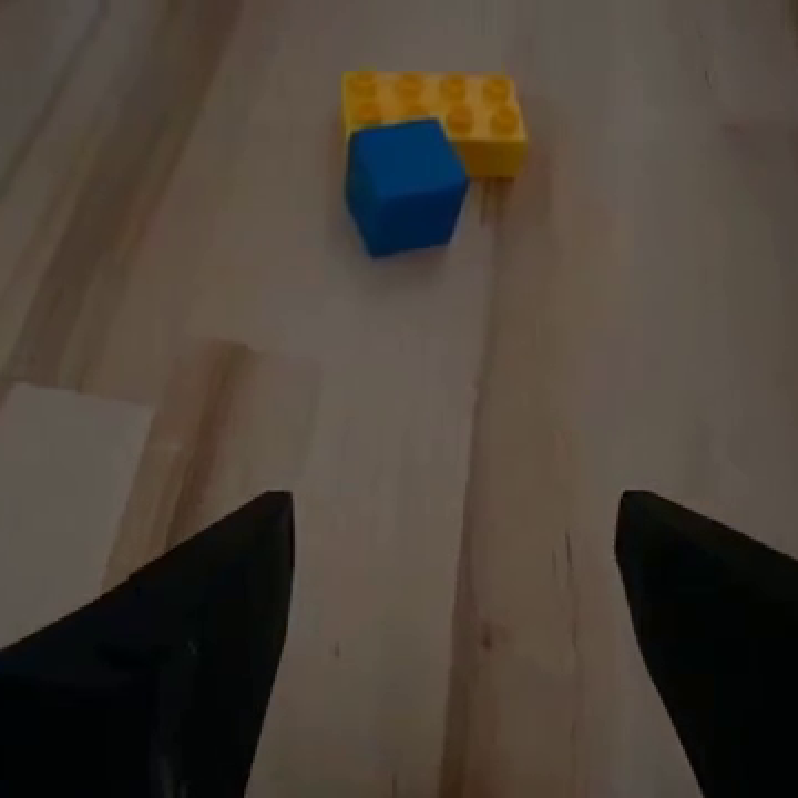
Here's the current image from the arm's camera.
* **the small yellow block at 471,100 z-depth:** 25 cm
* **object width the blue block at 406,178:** 4 cm
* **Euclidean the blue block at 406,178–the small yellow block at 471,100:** 6 cm
